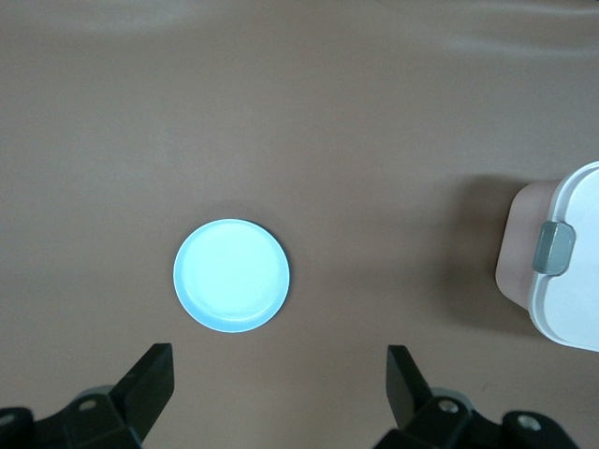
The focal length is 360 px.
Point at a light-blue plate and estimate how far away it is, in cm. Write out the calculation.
Location: (232, 275)
Edge pixels: (173, 275), (289, 275)
Span in the image = 289 - 173 = 116 px
Real span ≈ 18.7 cm
Distance = focal length · real span / span in the image = 360 · 18.7 / 116 = 58.0 cm
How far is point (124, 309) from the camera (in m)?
0.604
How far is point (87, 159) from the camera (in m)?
0.579
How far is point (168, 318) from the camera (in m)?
0.606
